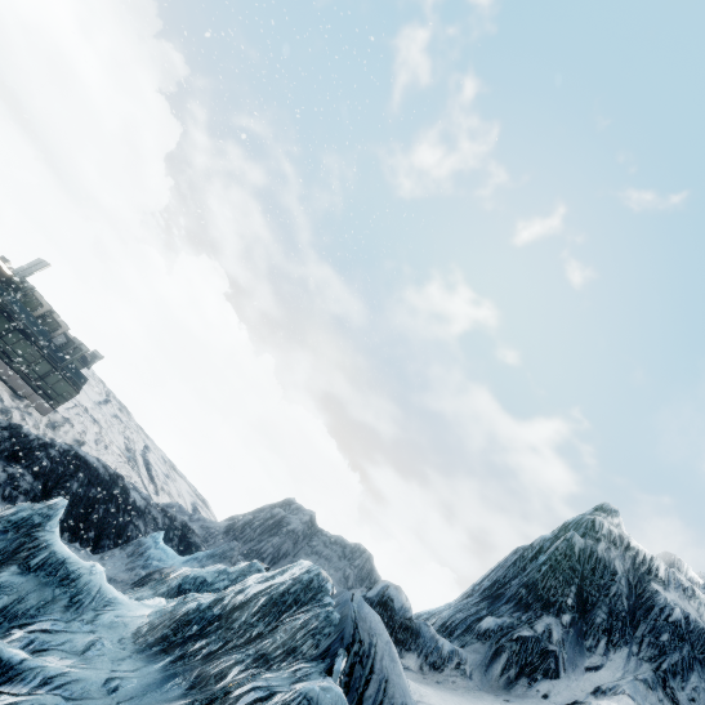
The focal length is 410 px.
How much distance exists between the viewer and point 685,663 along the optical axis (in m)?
15.1

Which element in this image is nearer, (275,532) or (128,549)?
(128,549)

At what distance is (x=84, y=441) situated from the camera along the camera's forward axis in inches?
1327

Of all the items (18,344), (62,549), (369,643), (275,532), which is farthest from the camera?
(275,532)

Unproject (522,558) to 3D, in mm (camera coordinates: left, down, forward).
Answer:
(-8822, 10615, 20798)

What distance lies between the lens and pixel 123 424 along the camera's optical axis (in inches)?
2068

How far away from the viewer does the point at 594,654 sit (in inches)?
618

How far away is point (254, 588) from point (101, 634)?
1703 millimetres

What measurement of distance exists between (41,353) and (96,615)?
96.2ft

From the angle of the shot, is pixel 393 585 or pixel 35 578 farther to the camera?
pixel 393 585

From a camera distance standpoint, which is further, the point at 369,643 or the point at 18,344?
the point at 18,344

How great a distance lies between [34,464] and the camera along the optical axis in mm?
18289

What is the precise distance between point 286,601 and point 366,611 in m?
1.06

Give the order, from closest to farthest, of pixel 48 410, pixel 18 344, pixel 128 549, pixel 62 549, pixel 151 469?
1. pixel 62 549
2. pixel 128 549
3. pixel 18 344
4. pixel 48 410
5. pixel 151 469

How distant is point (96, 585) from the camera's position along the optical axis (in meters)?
5.43

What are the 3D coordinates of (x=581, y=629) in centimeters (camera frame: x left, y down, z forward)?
(-946, 1137, 1646)

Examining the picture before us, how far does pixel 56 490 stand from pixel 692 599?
29.8 meters

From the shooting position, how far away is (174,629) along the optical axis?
5001 millimetres

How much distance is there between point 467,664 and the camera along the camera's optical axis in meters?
14.8

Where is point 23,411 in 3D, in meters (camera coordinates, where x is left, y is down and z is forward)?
(20.23, 3.68, 26.82)

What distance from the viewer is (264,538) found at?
36.6m

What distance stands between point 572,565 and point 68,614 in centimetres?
2046

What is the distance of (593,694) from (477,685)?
3959mm
